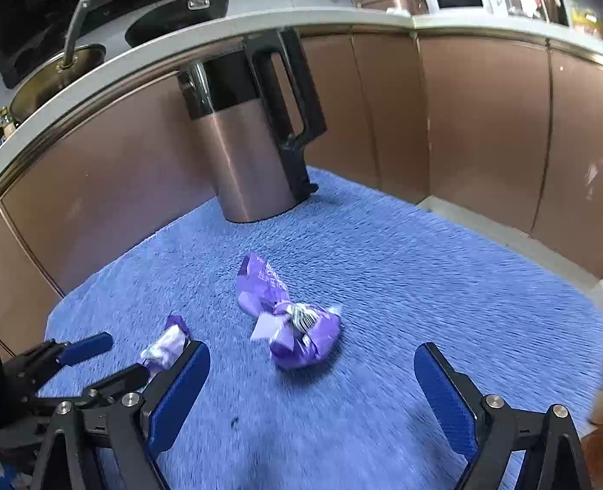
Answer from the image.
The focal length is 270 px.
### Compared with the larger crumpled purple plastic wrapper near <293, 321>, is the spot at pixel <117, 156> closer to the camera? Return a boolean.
false

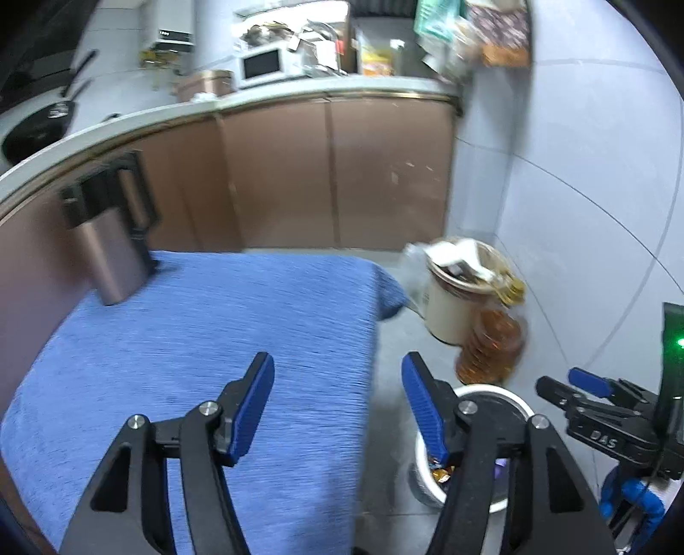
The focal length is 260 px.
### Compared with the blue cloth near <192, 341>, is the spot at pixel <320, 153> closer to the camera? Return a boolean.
false

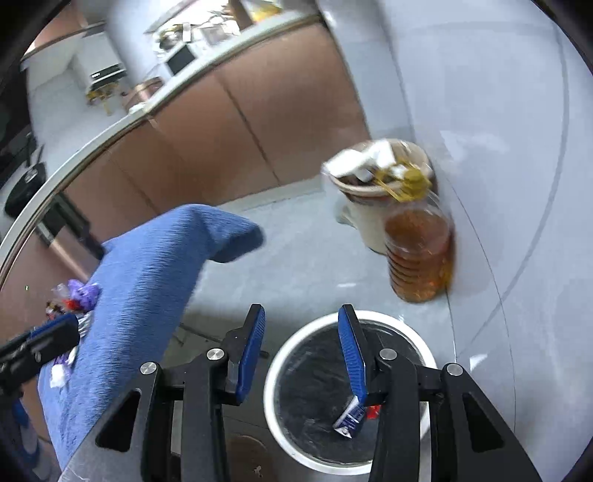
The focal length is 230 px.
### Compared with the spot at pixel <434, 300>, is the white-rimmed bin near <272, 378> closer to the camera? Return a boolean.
true

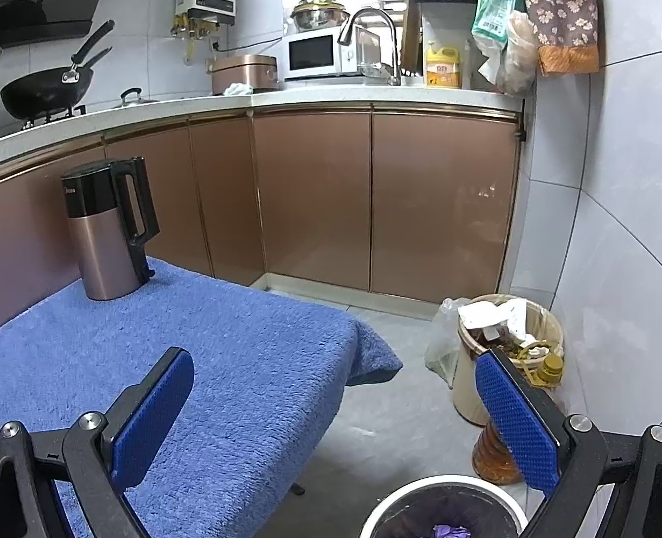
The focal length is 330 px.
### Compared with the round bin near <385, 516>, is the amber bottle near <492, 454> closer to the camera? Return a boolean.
false

